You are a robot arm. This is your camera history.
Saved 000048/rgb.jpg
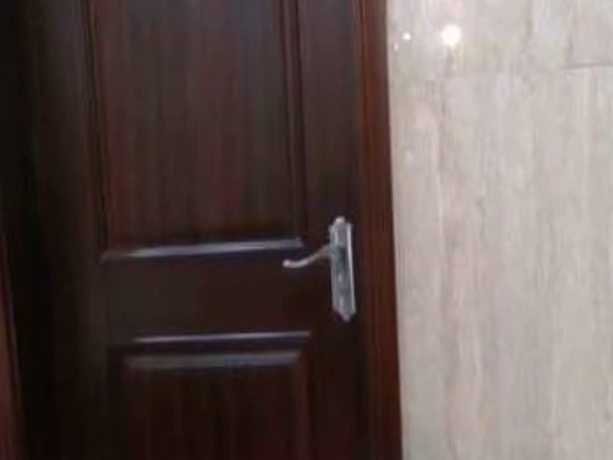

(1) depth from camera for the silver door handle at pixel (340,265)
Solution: Roughly 113.6cm.
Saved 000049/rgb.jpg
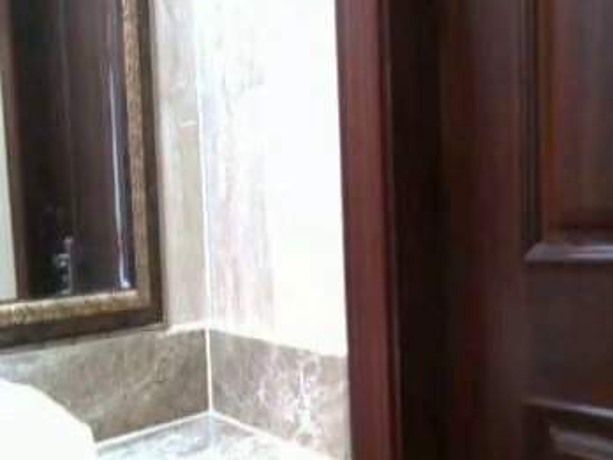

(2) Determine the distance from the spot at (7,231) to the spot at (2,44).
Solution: Best guess: 41.4cm.
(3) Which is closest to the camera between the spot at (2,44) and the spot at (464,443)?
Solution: The spot at (464,443) is nearer.
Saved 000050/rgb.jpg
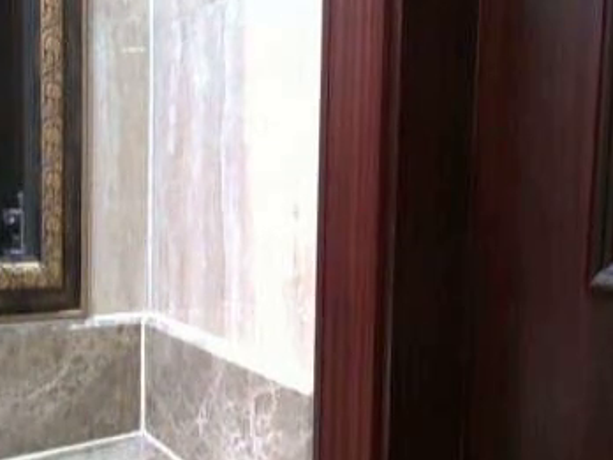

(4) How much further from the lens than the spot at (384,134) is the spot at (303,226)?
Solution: Depth difference is 9.5cm.
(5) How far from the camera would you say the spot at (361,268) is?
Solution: It's 47.8cm away.
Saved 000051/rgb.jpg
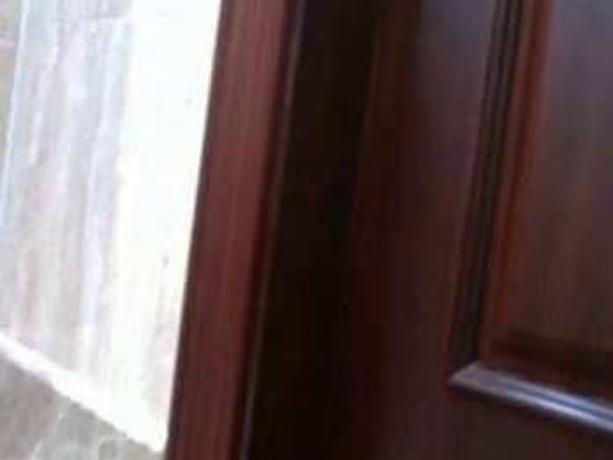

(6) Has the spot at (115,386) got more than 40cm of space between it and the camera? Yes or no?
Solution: Yes.
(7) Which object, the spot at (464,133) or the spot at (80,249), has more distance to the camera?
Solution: I think the spot at (80,249).
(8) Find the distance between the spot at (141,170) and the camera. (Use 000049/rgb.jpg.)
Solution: Roughly 98.4cm.
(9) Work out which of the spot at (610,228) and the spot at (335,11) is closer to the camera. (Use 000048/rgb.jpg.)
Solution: The spot at (610,228) is closer.
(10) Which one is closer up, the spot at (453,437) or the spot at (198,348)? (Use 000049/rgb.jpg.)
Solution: The closer one is the spot at (453,437).
